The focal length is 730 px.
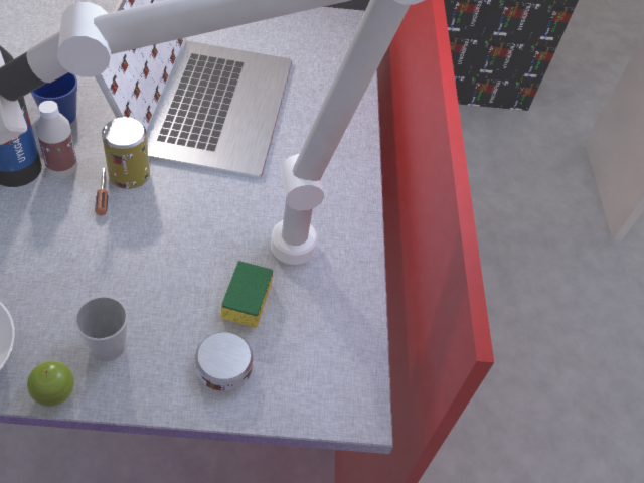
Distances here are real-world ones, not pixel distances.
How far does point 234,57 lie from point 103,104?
29.2 cm

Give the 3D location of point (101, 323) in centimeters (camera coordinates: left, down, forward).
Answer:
(33.2, 12.4, 109.0)

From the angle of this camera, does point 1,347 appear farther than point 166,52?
No

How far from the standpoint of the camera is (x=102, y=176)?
1.28m

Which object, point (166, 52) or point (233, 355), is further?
point (166, 52)

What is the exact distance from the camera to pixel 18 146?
1198 millimetres

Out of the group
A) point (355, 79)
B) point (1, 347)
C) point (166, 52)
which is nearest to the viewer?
point (355, 79)

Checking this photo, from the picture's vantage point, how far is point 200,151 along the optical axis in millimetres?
1349

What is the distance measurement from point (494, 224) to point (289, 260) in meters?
1.54

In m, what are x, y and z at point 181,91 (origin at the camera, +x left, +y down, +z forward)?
(0.278, -0.298, 1.441)

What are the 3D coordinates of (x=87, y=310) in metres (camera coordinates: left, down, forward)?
(0.342, 0.100, 1.053)

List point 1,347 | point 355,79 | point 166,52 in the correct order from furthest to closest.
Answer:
point 166,52, point 1,347, point 355,79

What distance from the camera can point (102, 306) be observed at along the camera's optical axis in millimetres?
1066

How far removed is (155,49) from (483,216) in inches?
60.68

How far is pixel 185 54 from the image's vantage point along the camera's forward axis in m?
1.51

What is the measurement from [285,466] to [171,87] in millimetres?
1081

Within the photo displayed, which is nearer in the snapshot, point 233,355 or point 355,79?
point 355,79

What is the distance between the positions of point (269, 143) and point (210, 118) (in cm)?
12.7

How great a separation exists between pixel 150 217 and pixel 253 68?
431 millimetres

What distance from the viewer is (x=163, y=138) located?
53.41 inches

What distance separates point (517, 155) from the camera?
2.83 m

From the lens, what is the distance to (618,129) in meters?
2.65

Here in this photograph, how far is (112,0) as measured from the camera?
161.4 cm
